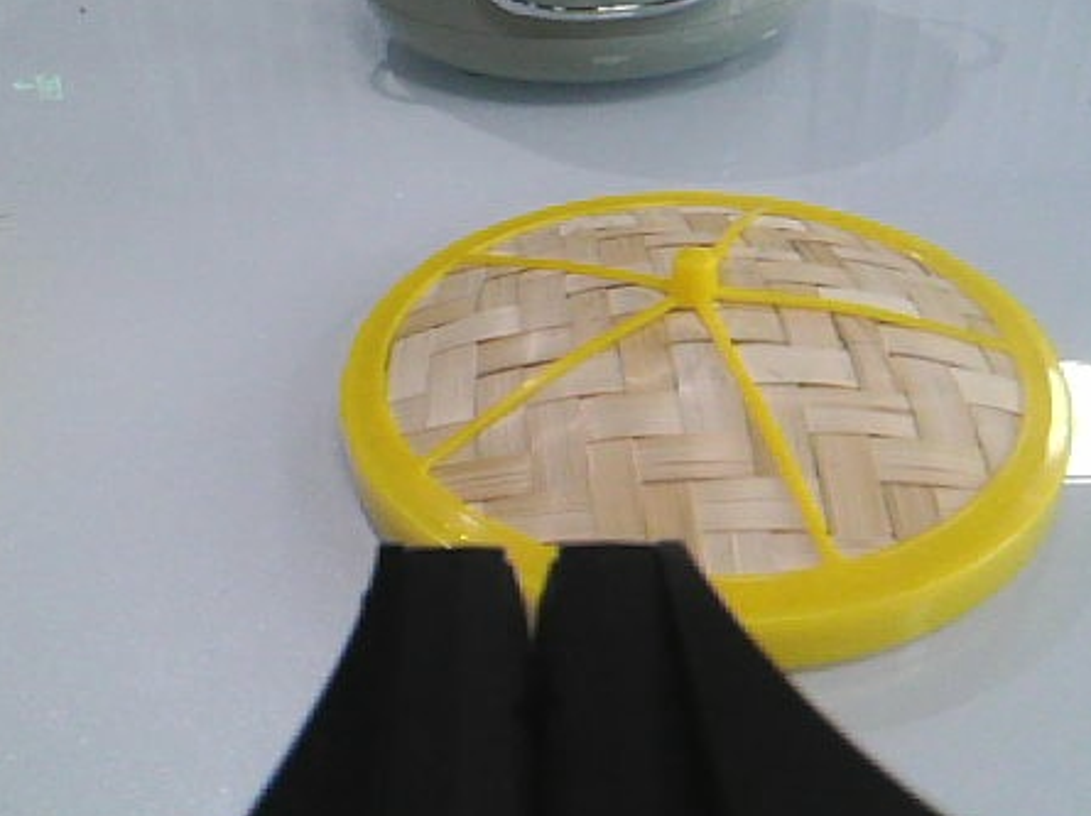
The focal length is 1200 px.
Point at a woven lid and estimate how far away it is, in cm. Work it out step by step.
Location: (775, 385)
Edges: (373, 316), (1051, 505)
Span in pixels = sqrt((1051 - 373)**2 + (505 - 316)**2) = 704 px
Physical span ~ 21.5 cm
Depth = focal length * physical span / span in pixels = 1200 * 21.5 / 704 = 36.6 cm
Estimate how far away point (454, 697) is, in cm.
8.9
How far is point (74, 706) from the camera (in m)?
0.30
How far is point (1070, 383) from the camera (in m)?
0.40
